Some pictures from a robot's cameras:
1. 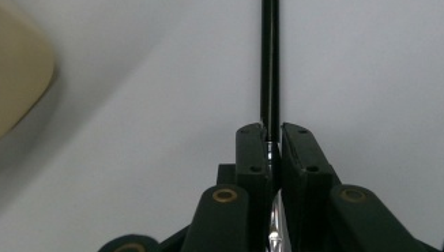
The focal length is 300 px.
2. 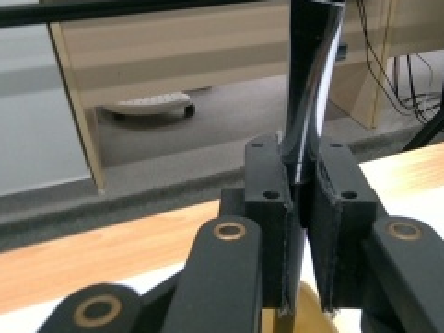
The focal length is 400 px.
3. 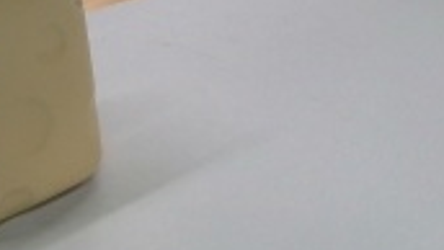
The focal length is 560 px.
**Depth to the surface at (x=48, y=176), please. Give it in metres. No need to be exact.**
0.24 meters

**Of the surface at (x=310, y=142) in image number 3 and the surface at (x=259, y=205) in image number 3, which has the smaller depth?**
the surface at (x=259, y=205) in image number 3

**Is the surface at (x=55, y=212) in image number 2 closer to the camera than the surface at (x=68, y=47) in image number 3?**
nope

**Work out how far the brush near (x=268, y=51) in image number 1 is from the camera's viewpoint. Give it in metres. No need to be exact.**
0.12 meters

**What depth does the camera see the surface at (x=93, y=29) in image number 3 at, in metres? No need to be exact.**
0.42 meters

